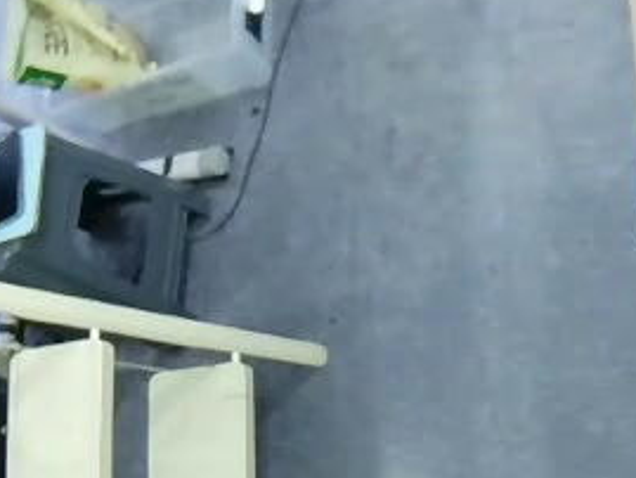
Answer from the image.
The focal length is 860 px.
Which one is more distant from the lens: pixel (455, 27) or the chair near (55, 448)? Reply in plain English.
Between the chair near (55, 448) and pixel (455, 27), the one that lies farther from the camera is pixel (455, 27).
In this picture, how far from the camera is pixel (27, 403)? Reply in plain English.
The range from the camera to pixel (27, 403) is 1.30 metres.
Guess how far pixel (455, 377) is from the lens. Reply in plain English.
In camera coordinates, pixel (455, 377) has a depth of 1.40 metres.
Tell me how far into the scene pixel (341, 429) sits, measured from the camera. Reply in plain English.
The camera's distance to pixel (341, 429) comes out to 1.47 metres.
What distance is pixel (426, 233) from the camera at? Reply in plain English.
The camera's distance to pixel (426, 233) comes out to 1.51 metres.
